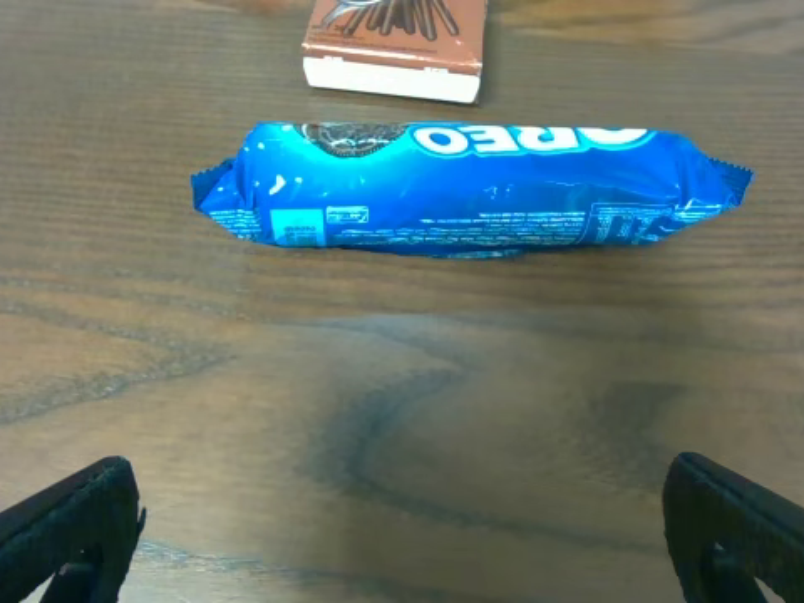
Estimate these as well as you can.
What's the minimum gripper opening that fits around the blue Oreo pack?
0.046 metres
If you measured the blue Oreo pack with a tape, what would you get along its longest side?
0.174 metres
Need depth of the blue Oreo pack from the camera.
0.174 metres
